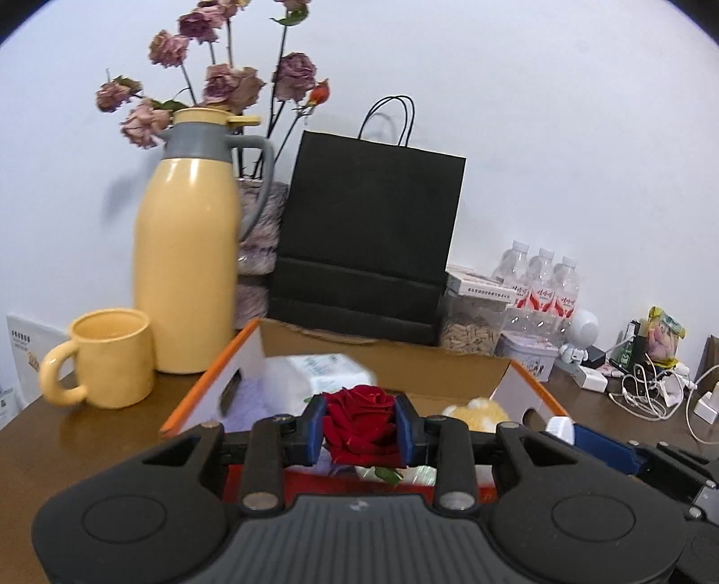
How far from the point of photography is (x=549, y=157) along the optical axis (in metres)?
0.53

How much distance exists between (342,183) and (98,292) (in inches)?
24.55

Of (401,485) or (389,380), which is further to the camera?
(389,380)

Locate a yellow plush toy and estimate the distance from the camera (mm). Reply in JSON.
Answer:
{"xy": [479, 410], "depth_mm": 295}

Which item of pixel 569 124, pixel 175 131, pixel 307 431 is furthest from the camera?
pixel 569 124

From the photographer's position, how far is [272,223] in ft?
1.58

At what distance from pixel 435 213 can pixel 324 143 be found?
0.20 m

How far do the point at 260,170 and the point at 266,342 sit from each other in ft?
0.83

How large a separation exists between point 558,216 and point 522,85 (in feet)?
0.94

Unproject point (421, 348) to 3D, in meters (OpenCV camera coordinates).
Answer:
(0.073, 0.028, 0.393)

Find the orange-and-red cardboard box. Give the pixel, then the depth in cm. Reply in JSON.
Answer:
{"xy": [210, 381], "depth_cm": 24.4}

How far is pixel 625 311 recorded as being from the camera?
0.64 meters

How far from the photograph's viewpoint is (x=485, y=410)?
29.5cm

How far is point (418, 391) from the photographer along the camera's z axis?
0.41m

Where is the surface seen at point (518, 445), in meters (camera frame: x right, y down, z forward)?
(0.045, 0.034, 0.082)

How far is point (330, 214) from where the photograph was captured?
47.4 centimetres

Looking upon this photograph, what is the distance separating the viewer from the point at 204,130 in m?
0.30

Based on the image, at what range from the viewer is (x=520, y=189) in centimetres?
55.6

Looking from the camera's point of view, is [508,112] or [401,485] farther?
[508,112]
